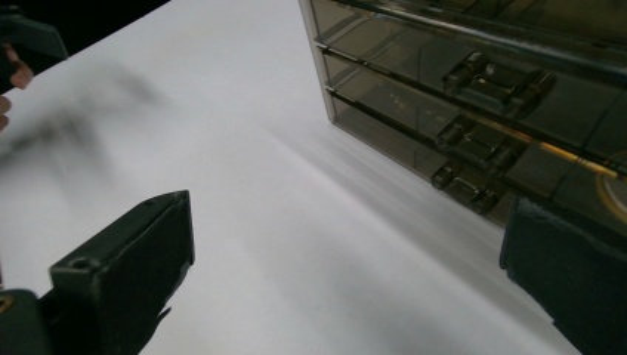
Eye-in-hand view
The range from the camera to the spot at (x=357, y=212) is twenty centimetres.
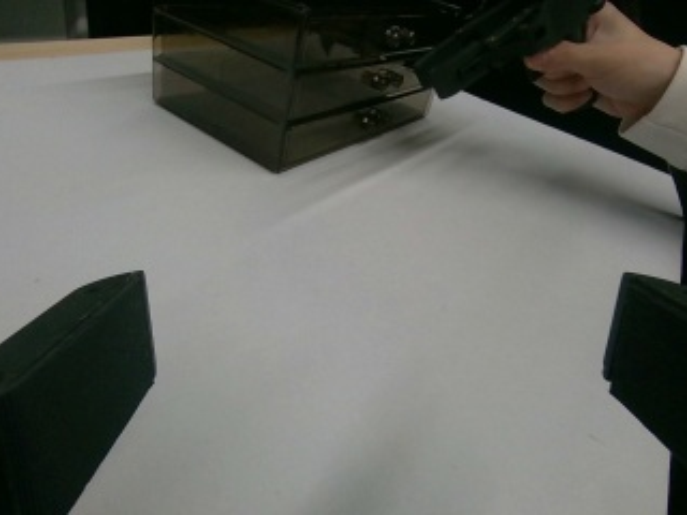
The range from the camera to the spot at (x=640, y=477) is twenty centimetres.
